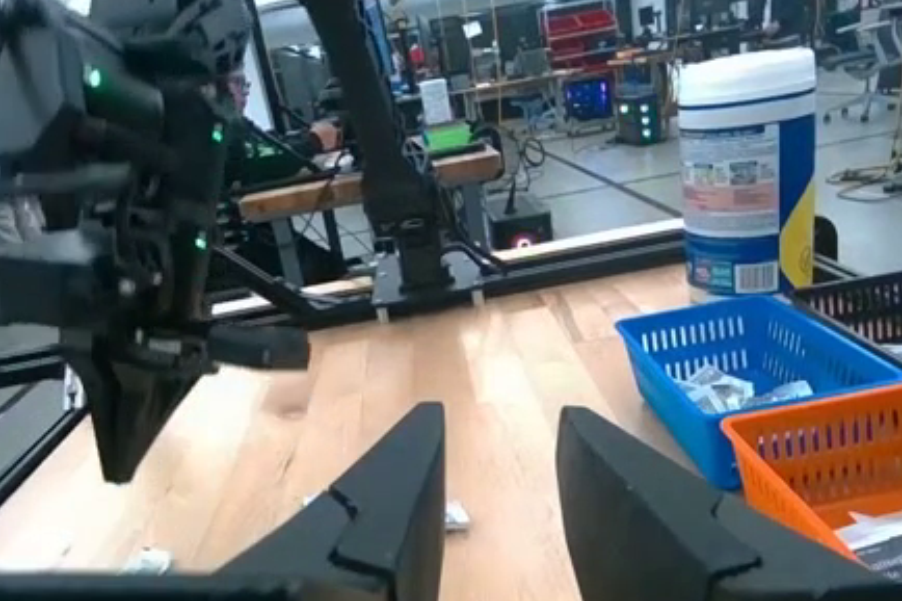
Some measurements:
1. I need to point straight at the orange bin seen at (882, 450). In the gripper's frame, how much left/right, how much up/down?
22.9cm right; 12.9cm down
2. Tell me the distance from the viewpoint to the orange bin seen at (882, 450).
36.3cm
